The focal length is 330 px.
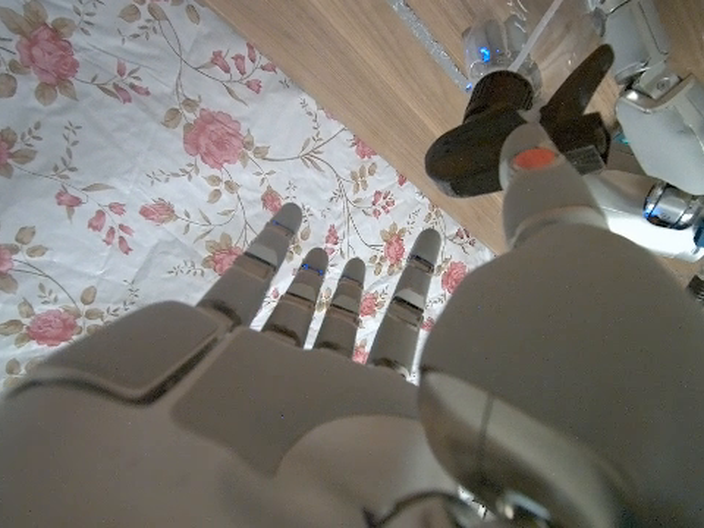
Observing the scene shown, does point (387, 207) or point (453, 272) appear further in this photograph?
point (453, 272)

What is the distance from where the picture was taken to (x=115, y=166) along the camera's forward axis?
453mm

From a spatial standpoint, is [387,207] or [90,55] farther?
[387,207]

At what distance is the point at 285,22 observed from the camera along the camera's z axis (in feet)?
1.402

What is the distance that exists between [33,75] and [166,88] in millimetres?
138

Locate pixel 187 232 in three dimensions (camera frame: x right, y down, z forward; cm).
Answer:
(-25.2, -4.4, 51.1)

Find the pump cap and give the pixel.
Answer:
(495, 131)

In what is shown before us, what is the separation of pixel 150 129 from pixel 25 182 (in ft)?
0.500

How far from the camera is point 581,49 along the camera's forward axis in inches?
11.12

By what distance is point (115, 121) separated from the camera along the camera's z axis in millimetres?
447

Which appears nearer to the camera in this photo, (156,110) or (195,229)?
(156,110)

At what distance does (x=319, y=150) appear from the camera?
58.9 cm

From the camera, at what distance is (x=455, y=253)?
30.78 inches

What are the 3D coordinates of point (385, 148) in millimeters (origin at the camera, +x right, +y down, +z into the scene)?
(63, -195, 604)

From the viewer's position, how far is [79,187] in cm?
43.7

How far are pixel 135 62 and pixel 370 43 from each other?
314 mm

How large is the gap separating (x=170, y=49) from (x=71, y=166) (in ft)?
0.641

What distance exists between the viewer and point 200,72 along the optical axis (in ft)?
1.592
